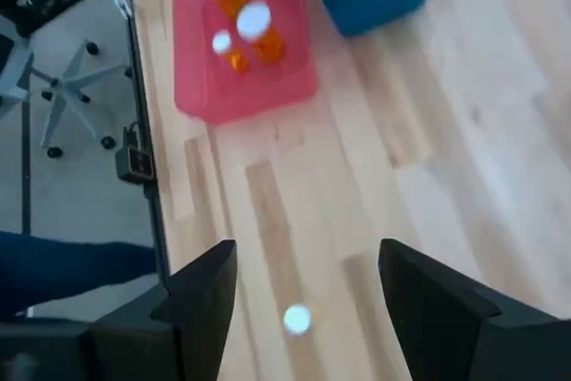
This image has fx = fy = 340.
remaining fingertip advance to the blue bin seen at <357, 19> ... 37.3 cm
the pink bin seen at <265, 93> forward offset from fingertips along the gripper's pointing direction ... 36.0 cm
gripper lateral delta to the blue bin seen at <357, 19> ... Right by 9.7 cm
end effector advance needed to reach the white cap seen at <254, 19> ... 38.7 cm
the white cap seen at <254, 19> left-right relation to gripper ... Left
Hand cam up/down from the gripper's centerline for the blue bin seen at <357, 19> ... Up
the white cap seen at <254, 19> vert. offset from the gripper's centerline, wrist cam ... Up by 11.0 cm
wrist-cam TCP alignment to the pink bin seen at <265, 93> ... Left by 1.7 cm, up by 2.2 cm
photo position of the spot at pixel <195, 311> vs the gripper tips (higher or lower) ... Lower
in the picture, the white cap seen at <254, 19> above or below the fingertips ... Above
